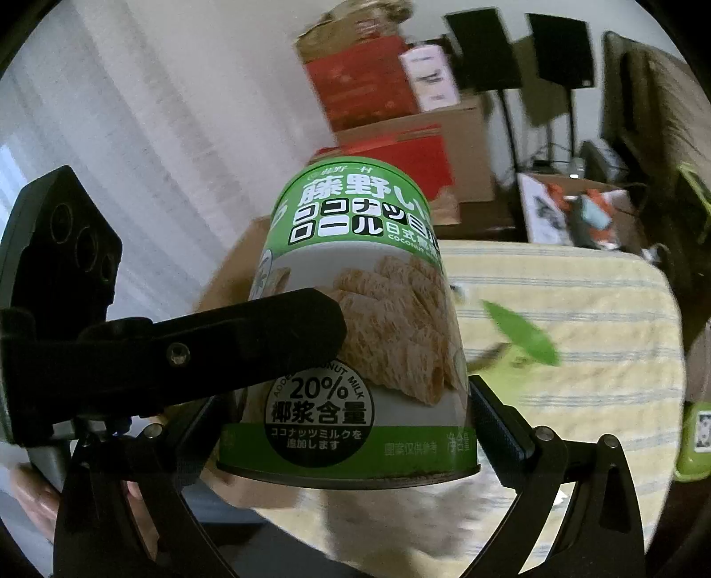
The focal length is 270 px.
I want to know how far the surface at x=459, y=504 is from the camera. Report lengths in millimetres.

164

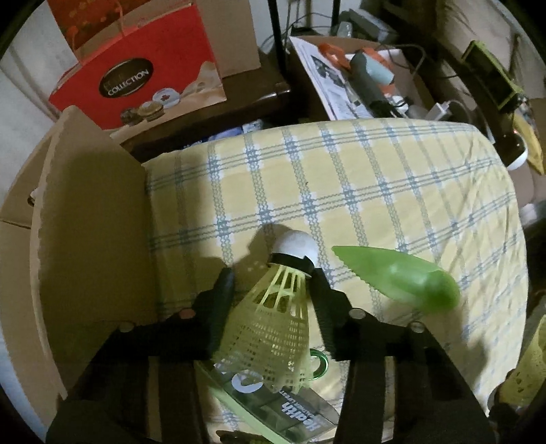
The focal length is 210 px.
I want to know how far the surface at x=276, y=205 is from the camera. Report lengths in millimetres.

139

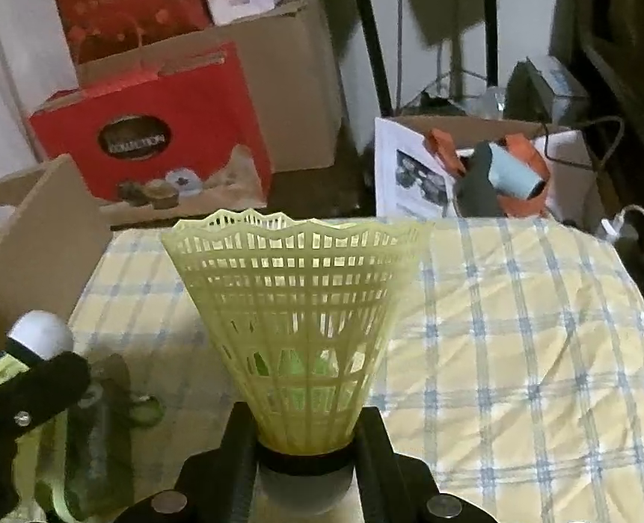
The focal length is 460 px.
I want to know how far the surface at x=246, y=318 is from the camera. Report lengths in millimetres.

98

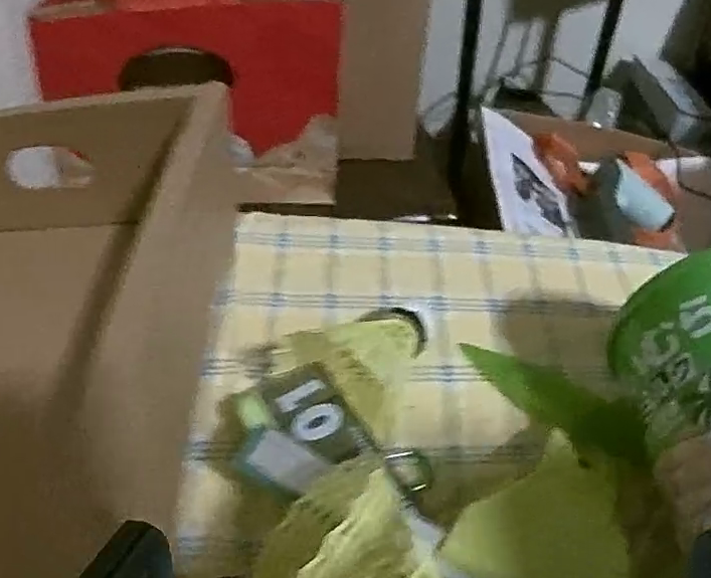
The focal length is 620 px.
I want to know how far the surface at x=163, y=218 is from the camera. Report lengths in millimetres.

230

